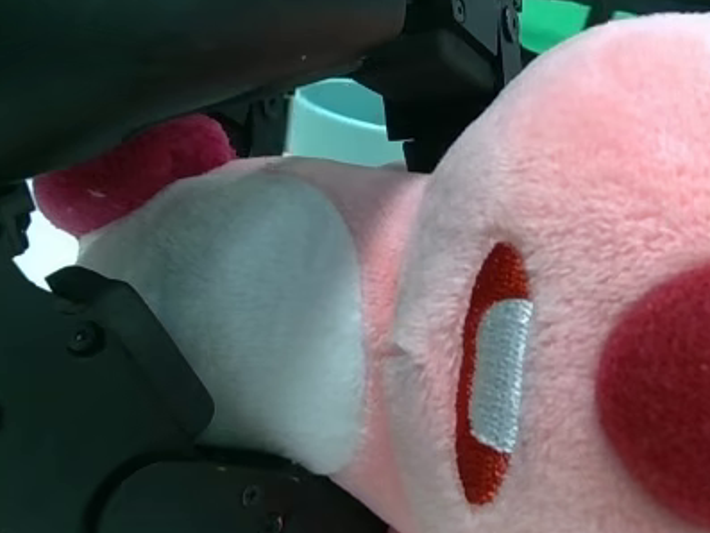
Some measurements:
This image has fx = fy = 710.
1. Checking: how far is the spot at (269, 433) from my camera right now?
9.8 cm.
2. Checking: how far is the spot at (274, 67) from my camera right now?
7.4 cm.
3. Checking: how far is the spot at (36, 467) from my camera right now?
8.3 cm.
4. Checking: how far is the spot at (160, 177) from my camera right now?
11.2 cm.
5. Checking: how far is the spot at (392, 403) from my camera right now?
8.7 cm.
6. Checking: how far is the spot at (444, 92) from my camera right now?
12.8 cm.
